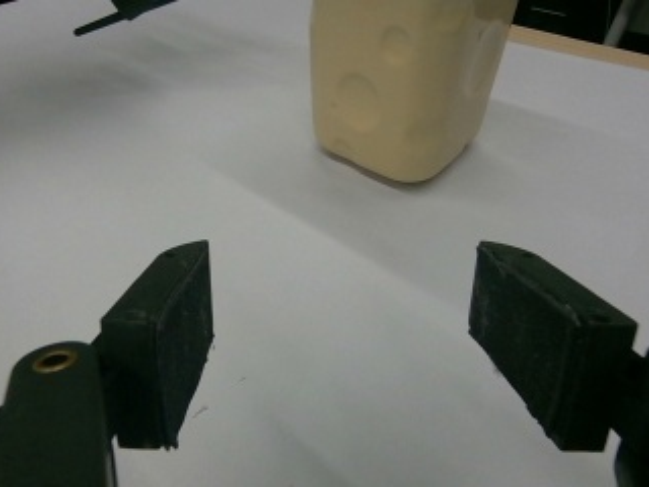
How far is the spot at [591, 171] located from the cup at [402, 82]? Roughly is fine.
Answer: Roughly 13 centimeters
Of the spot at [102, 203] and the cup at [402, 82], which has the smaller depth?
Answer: The cup at [402, 82]
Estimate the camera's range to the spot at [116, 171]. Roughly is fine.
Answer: Roughly 26 centimeters
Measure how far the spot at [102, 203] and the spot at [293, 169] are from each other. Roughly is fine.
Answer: Roughly 11 centimeters
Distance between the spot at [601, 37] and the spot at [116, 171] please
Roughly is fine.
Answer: Roughly 204 centimeters
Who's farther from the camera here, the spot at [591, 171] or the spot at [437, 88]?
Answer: The spot at [591, 171]
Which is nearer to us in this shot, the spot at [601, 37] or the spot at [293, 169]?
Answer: The spot at [293, 169]
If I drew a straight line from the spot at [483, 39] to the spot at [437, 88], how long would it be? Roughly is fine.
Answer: Roughly 3 centimeters
